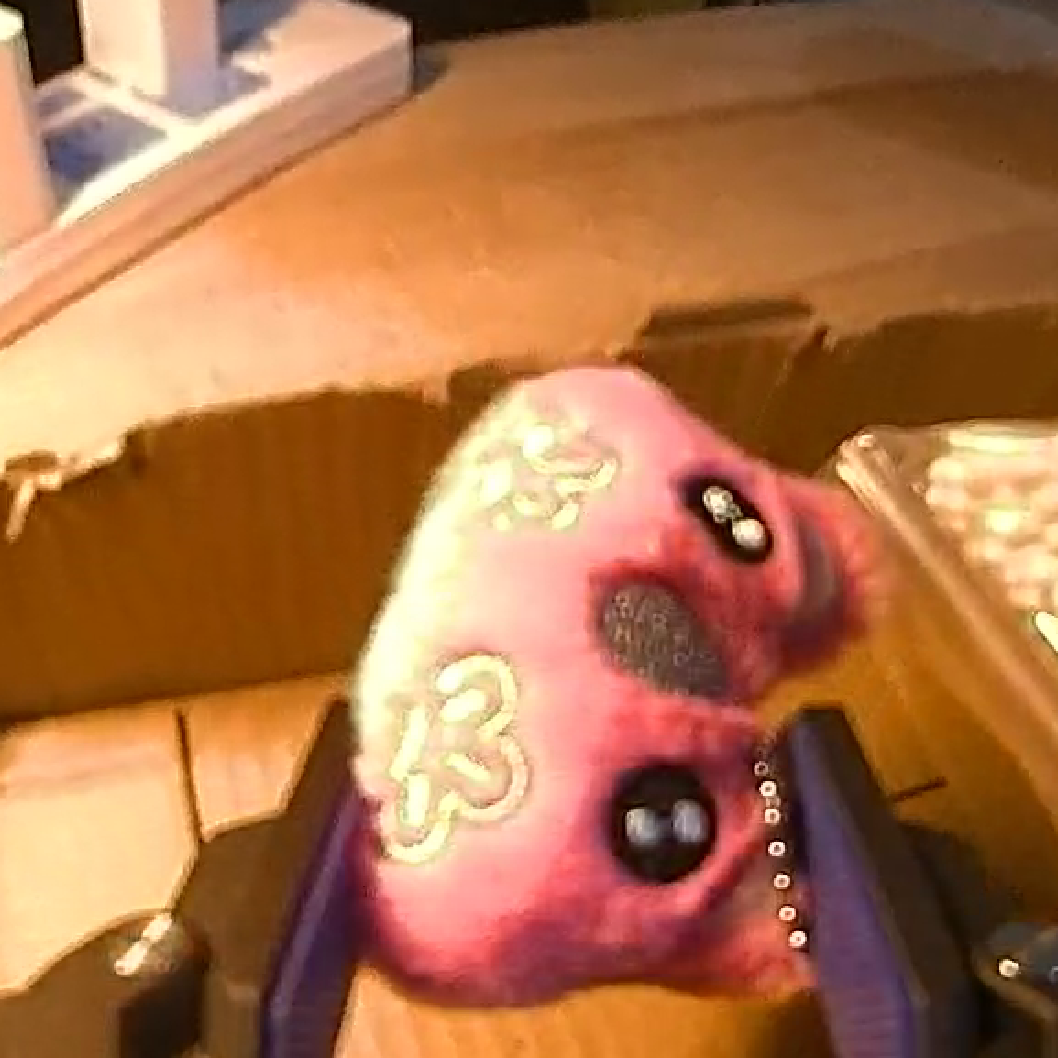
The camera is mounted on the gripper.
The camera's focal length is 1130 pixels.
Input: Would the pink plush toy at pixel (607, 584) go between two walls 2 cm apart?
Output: no
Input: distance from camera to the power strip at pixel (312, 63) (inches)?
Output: 13.3 in
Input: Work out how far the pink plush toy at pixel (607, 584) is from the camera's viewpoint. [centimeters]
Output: 11.0 cm
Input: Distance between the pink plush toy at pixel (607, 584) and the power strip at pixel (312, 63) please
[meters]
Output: 0.280 m
